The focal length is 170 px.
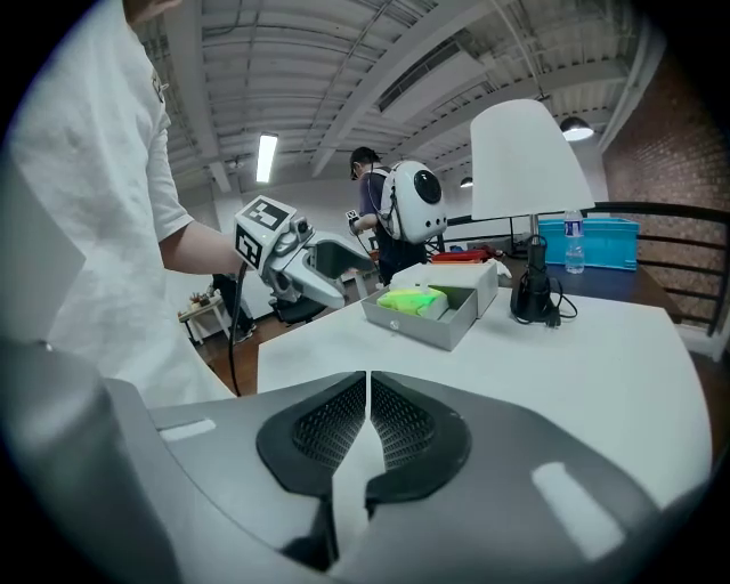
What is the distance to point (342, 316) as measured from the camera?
19.72 inches

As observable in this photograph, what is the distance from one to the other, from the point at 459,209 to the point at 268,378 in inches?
241.78

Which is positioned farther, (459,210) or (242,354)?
(459,210)

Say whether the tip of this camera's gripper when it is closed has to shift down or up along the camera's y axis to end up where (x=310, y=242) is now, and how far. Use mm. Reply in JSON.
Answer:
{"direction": "up", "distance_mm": 124}

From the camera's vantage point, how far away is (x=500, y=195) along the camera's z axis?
188mm

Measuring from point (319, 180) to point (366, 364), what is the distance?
4299 millimetres

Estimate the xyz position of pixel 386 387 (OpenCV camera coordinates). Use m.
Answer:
(0.011, 0.053, 0.085)

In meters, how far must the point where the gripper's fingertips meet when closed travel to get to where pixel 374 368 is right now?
0.182

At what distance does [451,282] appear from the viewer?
344 millimetres

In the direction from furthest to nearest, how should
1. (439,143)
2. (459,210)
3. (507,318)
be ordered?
(459,210) > (439,143) > (507,318)

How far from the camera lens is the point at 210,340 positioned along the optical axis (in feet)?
9.171

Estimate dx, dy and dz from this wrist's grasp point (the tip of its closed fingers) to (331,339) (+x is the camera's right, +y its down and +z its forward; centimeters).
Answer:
(-7.4, 6.6, 28.7)

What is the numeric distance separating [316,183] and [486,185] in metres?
4.196

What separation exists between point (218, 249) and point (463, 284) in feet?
1.496

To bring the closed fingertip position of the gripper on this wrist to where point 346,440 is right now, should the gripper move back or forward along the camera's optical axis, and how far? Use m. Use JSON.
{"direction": "back", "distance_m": 0.022}

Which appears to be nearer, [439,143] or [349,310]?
[349,310]

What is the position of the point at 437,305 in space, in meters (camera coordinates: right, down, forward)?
(0.144, 0.032, 0.331)

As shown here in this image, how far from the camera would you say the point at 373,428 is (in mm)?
170

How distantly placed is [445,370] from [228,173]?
162.43 inches

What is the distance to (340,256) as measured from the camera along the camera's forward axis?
0.281 metres

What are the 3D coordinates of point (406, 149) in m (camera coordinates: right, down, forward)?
(0.957, -3.251, 3.334)

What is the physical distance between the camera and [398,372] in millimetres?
248

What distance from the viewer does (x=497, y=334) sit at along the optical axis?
250 millimetres

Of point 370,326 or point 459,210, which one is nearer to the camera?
point 370,326

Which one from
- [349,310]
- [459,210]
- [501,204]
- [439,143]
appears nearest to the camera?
[501,204]

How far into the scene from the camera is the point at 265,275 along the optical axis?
0.225 meters

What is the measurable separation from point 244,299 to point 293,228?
3.620 meters
